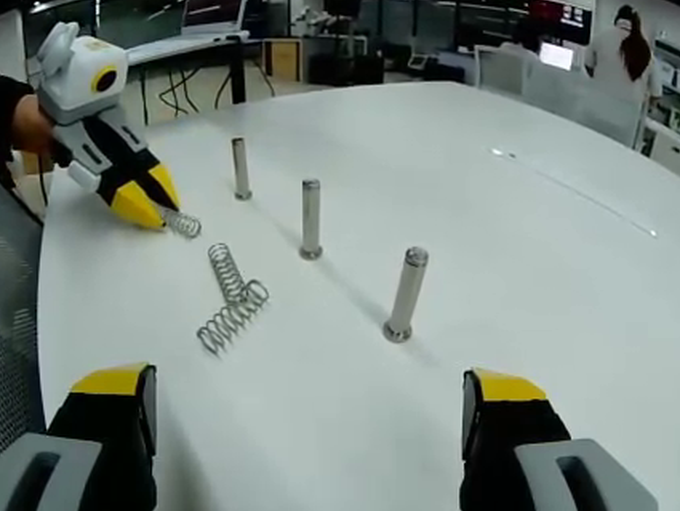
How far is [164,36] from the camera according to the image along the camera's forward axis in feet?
12.344

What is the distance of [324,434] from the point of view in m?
0.144

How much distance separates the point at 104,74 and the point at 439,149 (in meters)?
0.421

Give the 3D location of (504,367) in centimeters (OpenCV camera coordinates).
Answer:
(9.8, 6.7, 17.6)

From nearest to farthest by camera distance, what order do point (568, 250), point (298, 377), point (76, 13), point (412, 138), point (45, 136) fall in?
point (298, 377)
point (45, 136)
point (568, 250)
point (412, 138)
point (76, 13)

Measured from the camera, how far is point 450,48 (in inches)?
153.78

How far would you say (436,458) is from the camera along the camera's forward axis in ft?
0.443

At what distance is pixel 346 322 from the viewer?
0.202 metres

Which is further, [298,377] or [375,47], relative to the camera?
[375,47]

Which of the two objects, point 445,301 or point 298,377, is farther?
point 445,301

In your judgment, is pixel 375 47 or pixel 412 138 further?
pixel 375 47

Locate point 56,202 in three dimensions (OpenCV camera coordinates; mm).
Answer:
(-336, -56, 297)

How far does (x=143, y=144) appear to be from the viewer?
0.879ft

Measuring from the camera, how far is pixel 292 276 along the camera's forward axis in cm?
23.2

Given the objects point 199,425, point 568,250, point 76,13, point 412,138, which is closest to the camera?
point 199,425

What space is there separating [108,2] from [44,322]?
19.000 ft

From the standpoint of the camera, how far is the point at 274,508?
0.113 metres

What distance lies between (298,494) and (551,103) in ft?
4.340

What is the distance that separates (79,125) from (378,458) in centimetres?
32.7

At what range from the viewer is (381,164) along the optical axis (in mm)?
397

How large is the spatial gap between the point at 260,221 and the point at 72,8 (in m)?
5.910

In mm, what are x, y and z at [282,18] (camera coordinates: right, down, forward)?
(-857, -3884, 4530)

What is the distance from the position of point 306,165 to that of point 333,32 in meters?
5.078
